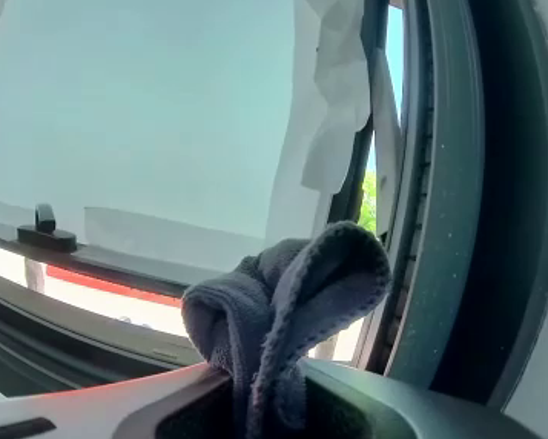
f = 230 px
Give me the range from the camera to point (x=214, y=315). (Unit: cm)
8.9
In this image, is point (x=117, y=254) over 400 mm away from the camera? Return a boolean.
False
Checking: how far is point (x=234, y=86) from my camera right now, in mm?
263
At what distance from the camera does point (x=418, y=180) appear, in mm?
105
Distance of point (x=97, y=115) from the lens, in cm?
26.5
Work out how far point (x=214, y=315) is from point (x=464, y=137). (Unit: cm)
13.9
